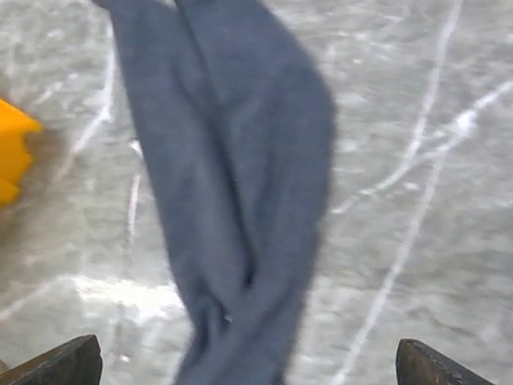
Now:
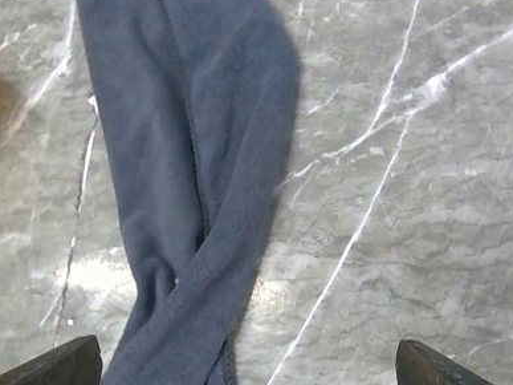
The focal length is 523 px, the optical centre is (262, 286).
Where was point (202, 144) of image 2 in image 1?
[245, 185]
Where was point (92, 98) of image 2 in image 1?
[135, 144]
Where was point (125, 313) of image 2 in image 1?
[177, 349]
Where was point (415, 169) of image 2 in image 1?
[450, 202]
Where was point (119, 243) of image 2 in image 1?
[170, 282]
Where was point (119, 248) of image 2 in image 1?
[170, 287]
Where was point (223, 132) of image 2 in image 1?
[265, 173]
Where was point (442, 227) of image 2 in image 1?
[478, 257]
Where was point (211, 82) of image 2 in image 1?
[251, 127]
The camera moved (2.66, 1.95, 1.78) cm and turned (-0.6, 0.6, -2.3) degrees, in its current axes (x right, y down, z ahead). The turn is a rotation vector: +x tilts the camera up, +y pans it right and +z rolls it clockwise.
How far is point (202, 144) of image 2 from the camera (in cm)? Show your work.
Same point in image 1: (245, 185)
Lens distortion: small
With the camera's turn undone = (245, 185) rotated by (0.6, -0.6, 2.3) degrees = (244, 179)
Disparity in x = 244 − 202 = 42 px
Pixels from centre = 244 − 262 = -18 px
Depth = (focal length × move right − pixels from centre × move ahead) / disparity = (523 × 2.66 − (-18) × 1.78) / 42 = (1391.18 − (-32.04)) / 42 = 1423.22 / 42 = 33.9 cm
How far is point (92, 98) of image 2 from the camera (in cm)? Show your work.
Same point in image 1: (135, 144)
Lens distortion: small
With the camera's turn undone = (135, 144) rotated by (0.6, -0.6, 2.3) degrees = (135, 133)
Disparity in x = 135 − 92 = 43 px
Pixels from centre = 135 − 262 = -127 px
Depth = (focal length × move right − pixels from centre × move ahead) / disparity = (523 × 2.66 − (-127) × 1.78) / 43 = (1391.18 − (-226.06)) / 43 = 1617.24 / 43 = 37.6 cm
